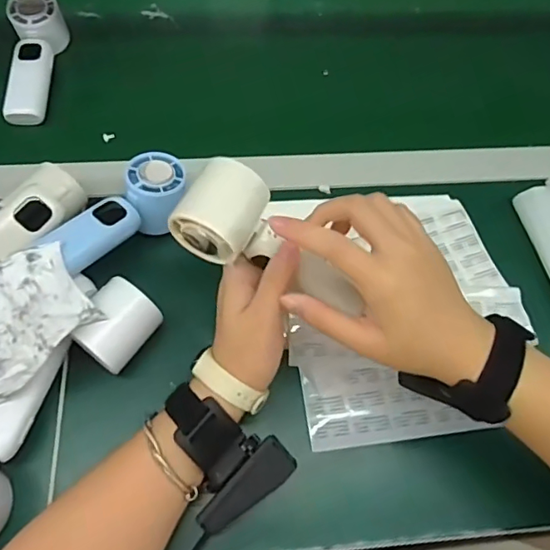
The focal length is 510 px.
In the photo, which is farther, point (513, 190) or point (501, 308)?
point (513, 190)

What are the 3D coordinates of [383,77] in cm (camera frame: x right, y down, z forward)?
(14.6, -26.8, 65.6)

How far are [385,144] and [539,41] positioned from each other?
227 mm

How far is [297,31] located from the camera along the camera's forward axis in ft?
2.11

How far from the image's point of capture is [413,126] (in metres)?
0.67

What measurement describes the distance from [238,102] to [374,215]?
1.394 feet

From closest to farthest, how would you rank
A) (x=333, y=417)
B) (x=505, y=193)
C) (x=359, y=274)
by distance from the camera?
(x=359, y=274) < (x=333, y=417) < (x=505, y=193)

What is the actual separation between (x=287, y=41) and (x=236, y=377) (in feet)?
1.58

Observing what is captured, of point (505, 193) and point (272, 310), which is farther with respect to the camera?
point (505, 193)

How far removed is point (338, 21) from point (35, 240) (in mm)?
479

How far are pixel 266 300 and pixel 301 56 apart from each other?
44.2 cm

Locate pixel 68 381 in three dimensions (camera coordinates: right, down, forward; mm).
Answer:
(-163, 80, 421)

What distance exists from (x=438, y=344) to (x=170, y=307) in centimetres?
22.0

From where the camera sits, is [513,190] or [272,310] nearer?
[272,310]

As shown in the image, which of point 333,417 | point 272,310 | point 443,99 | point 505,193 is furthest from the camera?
point 443,99

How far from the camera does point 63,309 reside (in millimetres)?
378

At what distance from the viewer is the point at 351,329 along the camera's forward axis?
0.33 m

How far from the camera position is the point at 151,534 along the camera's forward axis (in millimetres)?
374

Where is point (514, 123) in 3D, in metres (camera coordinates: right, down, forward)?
(0.310, -0.199, 0.644)

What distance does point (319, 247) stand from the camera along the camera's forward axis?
0.31m

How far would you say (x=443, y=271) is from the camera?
0.35m

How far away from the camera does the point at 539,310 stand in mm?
469

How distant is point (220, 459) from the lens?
1.209 feet
